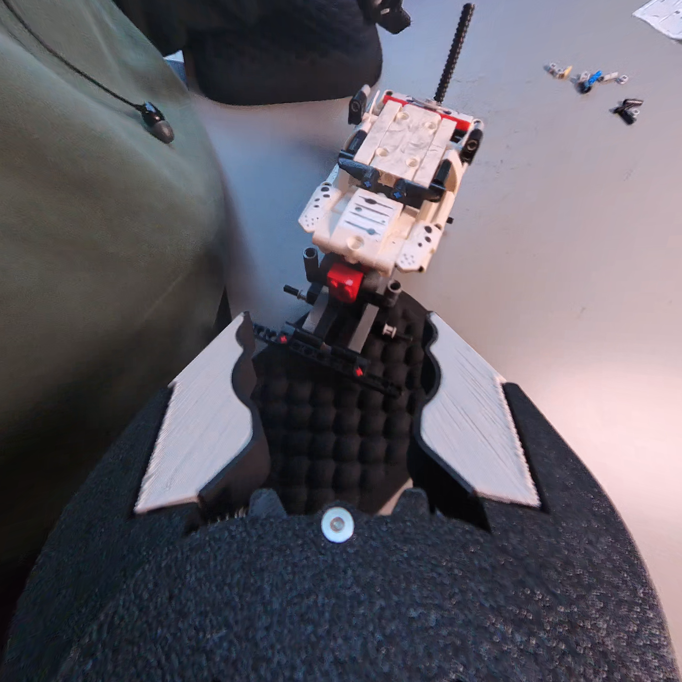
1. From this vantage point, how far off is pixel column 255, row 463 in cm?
7.0 centimetres
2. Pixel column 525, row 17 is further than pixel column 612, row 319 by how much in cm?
9.3 centimetres
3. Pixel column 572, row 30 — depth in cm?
31.3 centimetres
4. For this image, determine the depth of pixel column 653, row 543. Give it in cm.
18.4 centimetres
